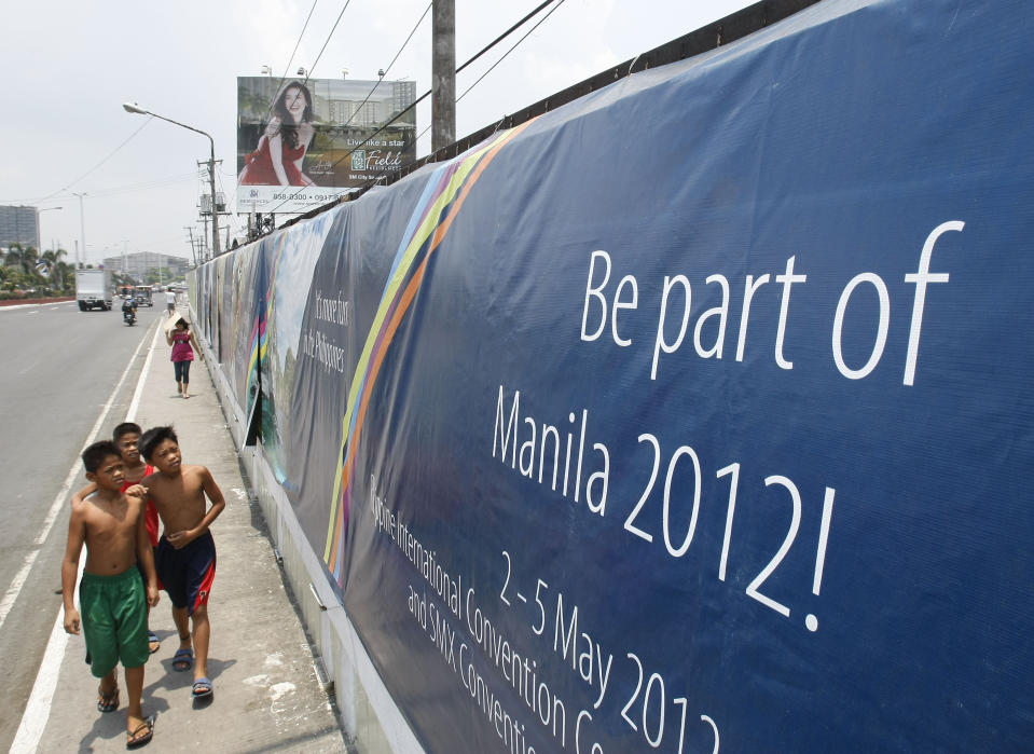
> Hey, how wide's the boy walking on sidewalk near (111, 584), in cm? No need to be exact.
42 centimetres
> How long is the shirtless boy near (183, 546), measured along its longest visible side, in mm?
1318 millimetres
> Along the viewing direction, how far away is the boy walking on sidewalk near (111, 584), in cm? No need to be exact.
430 centimetres
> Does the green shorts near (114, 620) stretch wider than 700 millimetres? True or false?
false
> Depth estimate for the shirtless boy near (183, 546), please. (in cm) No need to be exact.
458 centimetres
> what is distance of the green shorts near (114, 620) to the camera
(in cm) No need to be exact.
432 centimetres
